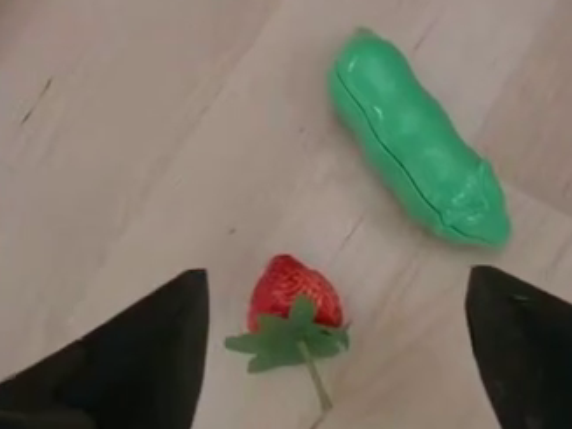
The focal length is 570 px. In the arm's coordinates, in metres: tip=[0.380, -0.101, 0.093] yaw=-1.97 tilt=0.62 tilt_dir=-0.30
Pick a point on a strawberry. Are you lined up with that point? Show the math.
Strawberry: pixel (296, 333)
Spot straight below the gripper: (321, 317)
Offset right in the image ≈ -0.008 m
Offset up in the image ≈ -0.005 m
Image right, in the arm's axes = (cos(yaw), sin(yaw)) = (cos(-1.97), sin(-1.97)) = (-0.389, -0.921)
Image up, in the arm's axes = (-sin(yaw), cos(yaw)) = (0.921, -0.389)
Move = offset right × image right + offset up × image up = -0.008 × (-0.389, -0.921) + (-0.005) × (0.921, -0.389) = (-0.001, 0.009) m
Target = tip + move = (0.380, -0.101) + (-0.001, 0.009) = (0.379, -0.092) m
Distance to move = √((-0.001)² + 0.009²) = 0.009 m
Lined up (within 0.02 m)? 0.009 < 0.02, so yes
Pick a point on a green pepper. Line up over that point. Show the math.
Green pepper: pixel (436, 174)
Spot straight below the gripper: (321, 317)
Offset right in the image ≈ 0.038 m
Offset up in the image ≈ 0.044 m
Image right, in the arm's axes = (cos(yaw), sin(yaw)) = (cos(-1.97), sin(-1.97)) = (-0.389, -0.921)
Image up, in the arm's axes = (-sin(yaw), cos(yaw)) = (0.921, -0.389)
Move = offset right × image right + offset up × image up = 0.038 × (-0.389, -0.921) + 0.044 × (0.921, -0.389) = (0.026, -0.052) m
Target = tip + move = (0.380, -0.101) + (0.026, -0.052) = (0.406, -0.153) m
Distance to move = √(0.026² + (-0.052)²) = 0.058 m
Lined up already (within 0.02 m)? 0.058 ≥ 0.02, so no
